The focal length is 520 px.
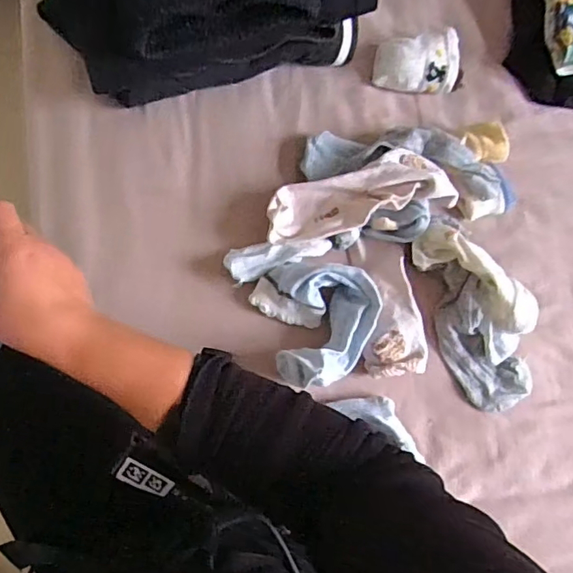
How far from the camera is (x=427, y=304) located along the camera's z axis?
580mm

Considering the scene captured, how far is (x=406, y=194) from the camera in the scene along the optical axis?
0.549 m

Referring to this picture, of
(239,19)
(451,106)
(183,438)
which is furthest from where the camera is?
(451,106)

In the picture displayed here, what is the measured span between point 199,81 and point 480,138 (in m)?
0.294

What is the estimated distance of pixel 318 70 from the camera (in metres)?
0.627

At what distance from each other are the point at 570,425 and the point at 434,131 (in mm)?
331

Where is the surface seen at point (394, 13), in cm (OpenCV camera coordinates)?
(11.3, -30.4, 67.1)

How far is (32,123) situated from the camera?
602 mm

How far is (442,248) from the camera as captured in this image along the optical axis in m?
0.550

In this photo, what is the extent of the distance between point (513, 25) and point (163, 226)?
1.477ft

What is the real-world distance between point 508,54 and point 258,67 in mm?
284

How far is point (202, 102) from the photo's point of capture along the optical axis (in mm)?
596

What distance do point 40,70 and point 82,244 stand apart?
8.60 inches

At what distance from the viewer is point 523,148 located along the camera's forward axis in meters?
0.623

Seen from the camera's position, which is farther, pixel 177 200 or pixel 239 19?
pixel 177 200

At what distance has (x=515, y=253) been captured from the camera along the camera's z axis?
612 mm

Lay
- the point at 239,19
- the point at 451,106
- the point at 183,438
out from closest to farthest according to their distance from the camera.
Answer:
the point at 183,438 → the point at 239,19 → the point at 451,106

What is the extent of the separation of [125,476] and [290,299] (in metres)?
0.258

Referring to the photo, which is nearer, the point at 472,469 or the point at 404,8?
the point at 472,469

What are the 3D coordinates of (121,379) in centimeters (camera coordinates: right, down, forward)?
(-10.8, 6.0, 31.8)

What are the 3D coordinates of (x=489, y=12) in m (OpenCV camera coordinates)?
(0.215, -0.298, 0.674)

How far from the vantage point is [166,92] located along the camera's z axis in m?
0.574

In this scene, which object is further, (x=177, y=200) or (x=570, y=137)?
(x=570, y=137)
